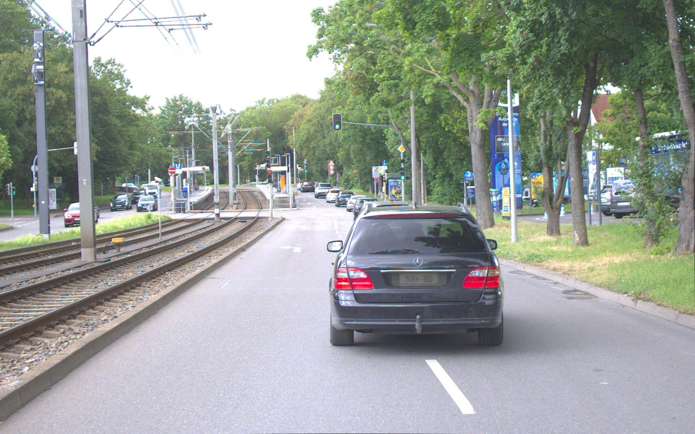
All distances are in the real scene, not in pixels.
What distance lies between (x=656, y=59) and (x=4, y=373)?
15.8 m

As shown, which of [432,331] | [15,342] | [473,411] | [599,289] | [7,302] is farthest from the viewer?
[599,289]

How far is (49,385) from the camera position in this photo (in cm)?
969

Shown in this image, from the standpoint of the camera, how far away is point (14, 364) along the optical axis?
11263 millimetres

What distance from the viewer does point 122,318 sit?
15225 millimetres

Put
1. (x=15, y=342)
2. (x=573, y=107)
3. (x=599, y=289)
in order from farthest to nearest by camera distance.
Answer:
(x=573, y=107) → (x=599, y=289) → (x=15, y=342)

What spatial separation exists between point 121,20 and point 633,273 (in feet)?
51.5

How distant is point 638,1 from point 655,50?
0.98 m

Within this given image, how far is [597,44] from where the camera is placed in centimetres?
2369

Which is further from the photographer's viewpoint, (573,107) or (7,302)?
(573,107)

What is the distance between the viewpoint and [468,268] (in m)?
11.6

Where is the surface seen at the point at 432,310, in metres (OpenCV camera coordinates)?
(0.82, 0.91, 11.60)

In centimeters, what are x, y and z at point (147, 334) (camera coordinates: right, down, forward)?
(-227, 139, 1425)

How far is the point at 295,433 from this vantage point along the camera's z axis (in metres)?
8.24

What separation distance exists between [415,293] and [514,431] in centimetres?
327

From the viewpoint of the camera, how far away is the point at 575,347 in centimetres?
1290

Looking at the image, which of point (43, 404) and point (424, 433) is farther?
point (43, 404)

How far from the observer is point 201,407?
9321mm

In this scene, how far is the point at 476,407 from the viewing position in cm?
927

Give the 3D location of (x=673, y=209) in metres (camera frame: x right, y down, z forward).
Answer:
(6.38, -0.06, 24.10)

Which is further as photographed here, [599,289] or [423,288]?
[599,289]

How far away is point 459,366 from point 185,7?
26.4m

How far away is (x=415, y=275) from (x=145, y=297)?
8.32 metres
